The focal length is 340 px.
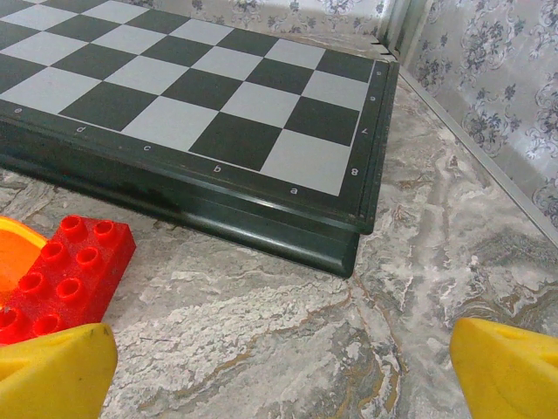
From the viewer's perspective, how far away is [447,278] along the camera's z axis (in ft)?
0.615

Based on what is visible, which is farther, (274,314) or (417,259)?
(417,259)

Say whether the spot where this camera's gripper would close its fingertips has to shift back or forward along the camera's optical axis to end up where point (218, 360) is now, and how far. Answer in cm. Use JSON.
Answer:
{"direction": "forward", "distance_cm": 5.4}

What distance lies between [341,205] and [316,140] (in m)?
0.049

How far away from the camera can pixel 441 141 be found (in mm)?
275

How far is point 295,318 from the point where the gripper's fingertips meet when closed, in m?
0.073

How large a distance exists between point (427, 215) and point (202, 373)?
0.531 feet

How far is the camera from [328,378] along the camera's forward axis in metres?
0.147

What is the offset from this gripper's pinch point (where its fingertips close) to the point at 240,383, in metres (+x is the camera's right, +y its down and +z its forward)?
(-0.018, 0.038, 0.049)

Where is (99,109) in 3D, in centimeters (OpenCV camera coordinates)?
(-10.2, -5.7, 19.2)

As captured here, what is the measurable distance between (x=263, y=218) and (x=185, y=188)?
0.043m

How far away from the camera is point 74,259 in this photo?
15.2 cm

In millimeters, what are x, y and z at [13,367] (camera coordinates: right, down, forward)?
(-57, 34, 72)

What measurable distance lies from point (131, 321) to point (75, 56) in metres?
0.185

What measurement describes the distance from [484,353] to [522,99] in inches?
12.59

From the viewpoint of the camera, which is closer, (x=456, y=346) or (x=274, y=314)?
(x=456, y=346)

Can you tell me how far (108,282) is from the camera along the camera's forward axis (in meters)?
0.155

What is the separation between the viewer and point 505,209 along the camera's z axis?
0.229 meters

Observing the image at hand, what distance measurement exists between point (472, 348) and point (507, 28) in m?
0.352

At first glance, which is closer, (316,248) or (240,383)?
(240,383)

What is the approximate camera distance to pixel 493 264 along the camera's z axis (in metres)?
0.197

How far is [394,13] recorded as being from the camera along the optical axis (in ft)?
1.428

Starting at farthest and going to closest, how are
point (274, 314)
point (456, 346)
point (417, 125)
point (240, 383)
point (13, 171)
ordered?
point (417, 125)
point (13, 171)
point (274, 314)
point (240, 383)
point (456, 346)

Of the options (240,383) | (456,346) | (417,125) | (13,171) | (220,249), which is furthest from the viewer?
(417,125)

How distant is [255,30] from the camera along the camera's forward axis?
0.415 metres

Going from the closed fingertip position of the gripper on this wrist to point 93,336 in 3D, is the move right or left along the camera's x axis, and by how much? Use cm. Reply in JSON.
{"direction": "left", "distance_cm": 4.8}

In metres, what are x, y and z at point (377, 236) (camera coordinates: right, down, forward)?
(0.058, 0.016, 0.203)
